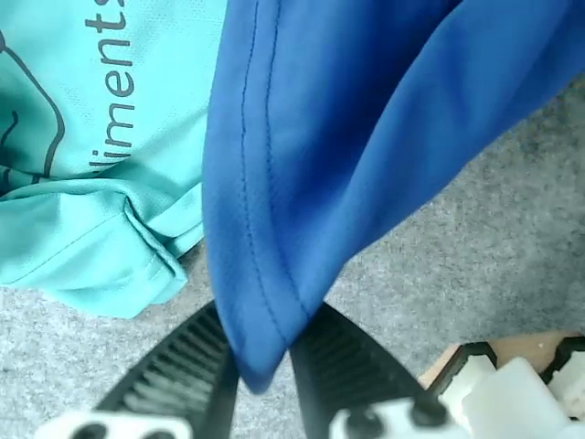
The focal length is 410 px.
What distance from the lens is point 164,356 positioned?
95mm

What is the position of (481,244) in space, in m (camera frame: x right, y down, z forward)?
(0.097, 0.012, 0.211)

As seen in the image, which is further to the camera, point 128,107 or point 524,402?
point 524,402

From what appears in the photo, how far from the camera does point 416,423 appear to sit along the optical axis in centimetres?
7.3

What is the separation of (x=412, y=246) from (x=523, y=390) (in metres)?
0.10

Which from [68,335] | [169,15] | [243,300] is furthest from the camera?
[68,335]

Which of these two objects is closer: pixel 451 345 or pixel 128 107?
pixel 128 107

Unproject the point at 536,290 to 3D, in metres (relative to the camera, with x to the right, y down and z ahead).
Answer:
(0.129, 0.037, 0.218)

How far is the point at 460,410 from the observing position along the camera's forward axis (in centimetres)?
23.6

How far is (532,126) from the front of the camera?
19.1cm

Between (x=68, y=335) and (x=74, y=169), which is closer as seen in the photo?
(x=74, y=169)

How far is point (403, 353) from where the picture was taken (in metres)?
0.23

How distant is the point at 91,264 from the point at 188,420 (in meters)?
0.13

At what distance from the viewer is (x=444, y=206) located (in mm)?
205

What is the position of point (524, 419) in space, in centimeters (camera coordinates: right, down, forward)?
(11.6, 9.9, 20.5)

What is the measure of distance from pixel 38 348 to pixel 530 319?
0.28 m

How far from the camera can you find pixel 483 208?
8.07 inches

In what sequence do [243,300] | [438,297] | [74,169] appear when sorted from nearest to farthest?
[243,300], [74,169], [438,297]

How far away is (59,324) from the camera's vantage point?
0.24m

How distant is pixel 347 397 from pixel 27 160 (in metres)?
0.19

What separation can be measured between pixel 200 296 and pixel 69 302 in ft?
0.21

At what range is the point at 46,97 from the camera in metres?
0.19

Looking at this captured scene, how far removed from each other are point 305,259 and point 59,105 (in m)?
0.15
